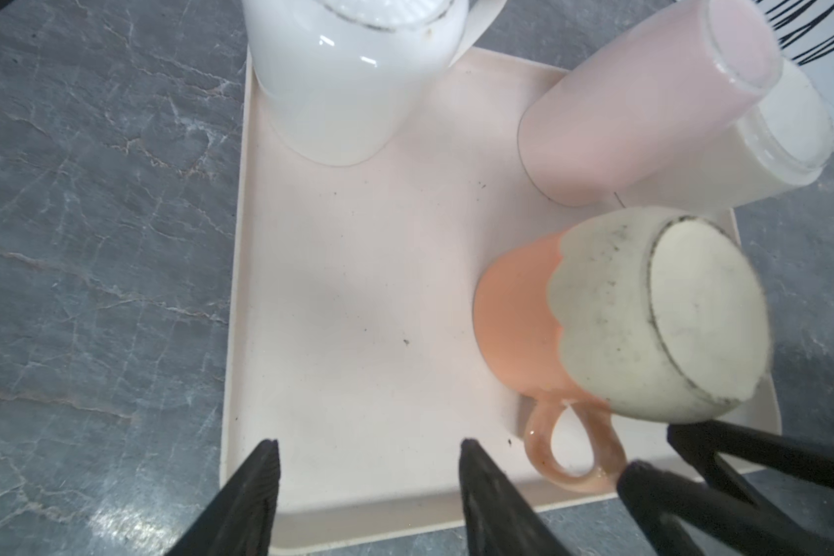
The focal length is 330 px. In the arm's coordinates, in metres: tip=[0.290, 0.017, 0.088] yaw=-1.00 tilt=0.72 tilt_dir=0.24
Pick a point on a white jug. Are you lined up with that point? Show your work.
White jug: pixel (339, 75)
Where the gripper would land if it went straight down: (322, 404)
Gap right in the picture ≈ -0.009 m (as if seen from straight overhead; perspective puts the point's pixel right of the landing spot)
Gap up in the picture ≈ 0.120 m
Picture right, in the arm's axes = (cos(yaw), sin(yaw)) = (cos(-1.00), sin(-1.00)) = (0.540, -0.841)
Picture up, in the arm's axes = (-sin(yaw), cos(yaw)) = (0.841, 0.540)
Move = gap right × picture right + gap up × picture up = -0.009 × (0.540, -0.841) + 0.120 × (0.841, 0.540) = (0.096, 0.072) m
Target = tip + move = (0.290, 0.017) + (0.096, 0.072) = (0.386, 0.089) m
Distance to move = √(0.096² + 0.072²) = 0.120 m
Lined up (within 0.02 m)? 0.120 ≥ 0.02, so no
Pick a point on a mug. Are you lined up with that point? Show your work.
Mug: pixel (618, 322)
Where the gripper would land if it went straight down: (322, 404)
Gap right in the picture ≈ 0.097 m
Gap up in the picture ≈ 0.036 m
Picture right, in the arm's axes = (cos(yaw), sin(yaw)) = (cos(-1.00), sin(-1.00)) = (0.540, -0.841)
Picture up, in the arm's axes = (-sin(yaw), cos(yaw)) = (0.841, 0.540)
Move = gap right × picture right + gap up × picture up = 0.097 × (0.540, -0.841) + 0.036 × (0.841, 0.540) = (0.083, -0.062) m
Target = tip + move = (0.290, 0.017) + (0.083, -0.062) = (0.373, -0.045) m
Distance to move = √(0.083² + (-0.062)²) = 0.104 m
Lined up (within 0.02 m)? 0.104 ≥ 0.02, so no
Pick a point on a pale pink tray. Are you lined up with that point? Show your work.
Pale pink tray: pixel (334, 270)
Where the gripper would land if it went straight down: (322, 404)
Gap right in the picture ≈ 0.005 m
Gap up in the picture ≈ 0.066 m
Picture right, in the arm's axes = (cos(yaw), sin(yaw)) = (cos(-1.00), sin(-1.00)) = (0.540, -0.841)
Picture up, in the arm's axes = (-sin(yaw), cos(yaw)) = (0.841, 0.540)
Move = gap right × picture right + gap up × picture up = 0.005 × (0.540, -0.841) + 0.066 × (0.841, 0.540) = (0.058, 0.031) m
Target = tip + move = (0.290, 0.017) + (0.058, 0.031) = (0.348, 0.048) m
Distance to move = √(0.058² + 0.031²) = 0.066 m
Lined up (within 0.02 m)? 0.066 ≥ 0.02, so no
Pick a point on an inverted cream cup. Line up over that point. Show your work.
Inverted cream cup: pixel (745, 158)
Where the gripper would land if it went straight down: (322, 404)
Gap right in the picture ≈ 0.226 m
Gap up in the picture ≈ 0.125 m
Picture right, in the arm's axes = (cos(yaw), sin(yaw)) = (cos(-1.00), sin(-1.00)) = (0.540, -0.841)
Picture up, in the arm's axes = (-sin(yaw), cos(yaw)) = (0.841, 0.540)
Move = gap right × picture right + gap up × picture up = 0.226 × (0.540, -0.841) + 0.125 × (0.841, 0.540) = (0.227, -0.123) m
Target = tip + move = (0.290, 0.017) + (0.227, -0.123) = (0.517, -0.106) m
Distance to move = √(0.227² + (-0.123)²) = 0.258 m
Lined up already (within 0.02 m)? 0.258 ≥ 0.02, so no
